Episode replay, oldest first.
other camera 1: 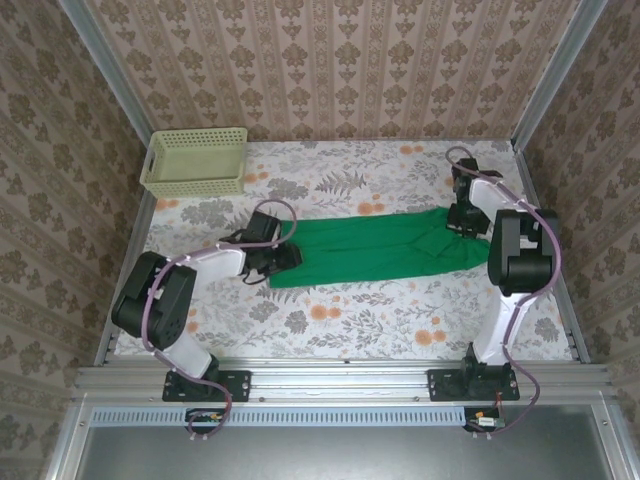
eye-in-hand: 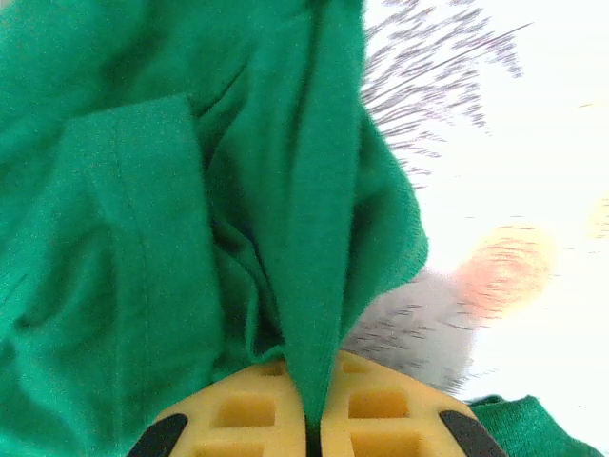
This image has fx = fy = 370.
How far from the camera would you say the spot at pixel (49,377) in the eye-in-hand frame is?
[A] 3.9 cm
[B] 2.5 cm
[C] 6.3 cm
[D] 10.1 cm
[D] 10.1 cm
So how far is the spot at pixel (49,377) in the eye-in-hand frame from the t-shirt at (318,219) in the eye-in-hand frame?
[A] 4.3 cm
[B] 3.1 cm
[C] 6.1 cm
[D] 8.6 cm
[D] 8.6 cm
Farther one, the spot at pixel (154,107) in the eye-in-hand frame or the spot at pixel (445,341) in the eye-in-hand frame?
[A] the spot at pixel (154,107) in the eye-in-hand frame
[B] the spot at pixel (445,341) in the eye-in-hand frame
[B] the spot at pixel (445,341) in the eye-in-hand frame
